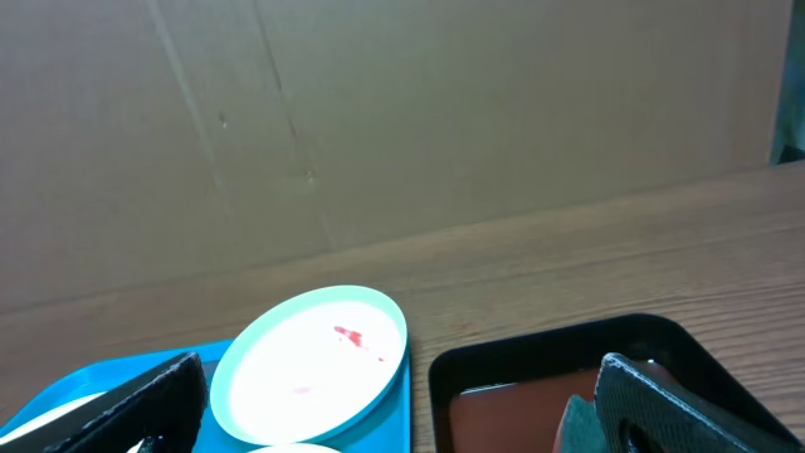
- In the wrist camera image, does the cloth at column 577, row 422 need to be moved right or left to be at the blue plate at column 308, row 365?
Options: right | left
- left
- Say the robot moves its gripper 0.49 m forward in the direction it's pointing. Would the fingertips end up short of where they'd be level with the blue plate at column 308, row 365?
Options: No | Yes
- No
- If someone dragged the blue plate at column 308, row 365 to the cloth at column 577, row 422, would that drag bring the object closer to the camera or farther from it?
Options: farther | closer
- closer
